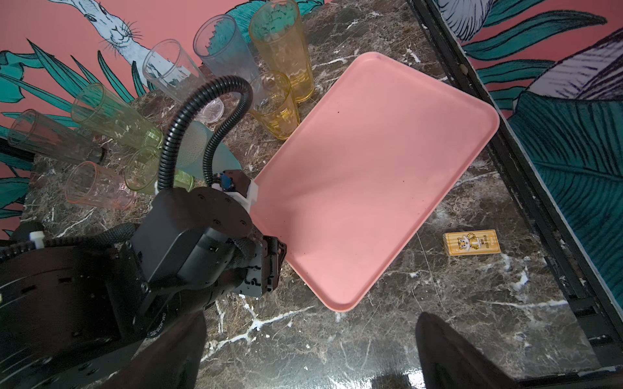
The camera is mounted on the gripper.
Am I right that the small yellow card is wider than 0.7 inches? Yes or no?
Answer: Yes
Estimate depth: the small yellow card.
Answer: It's roughly 11.6 inches from the lens.
